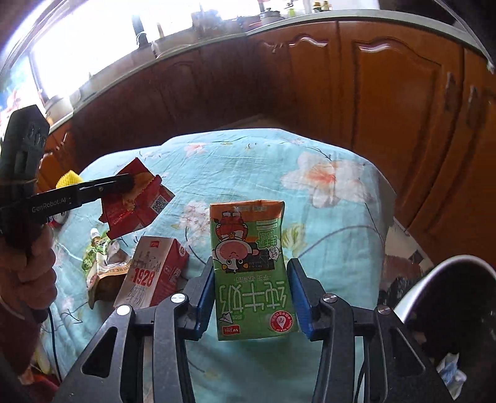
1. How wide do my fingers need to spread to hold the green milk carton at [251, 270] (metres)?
0.039 m, roughly.
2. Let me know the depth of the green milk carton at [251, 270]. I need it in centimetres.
About 10.2 cm from the camera.
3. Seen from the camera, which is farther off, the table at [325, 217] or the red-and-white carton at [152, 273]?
The more distant is the table.
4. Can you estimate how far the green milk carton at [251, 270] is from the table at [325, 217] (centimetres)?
It's about 9.8 cm.
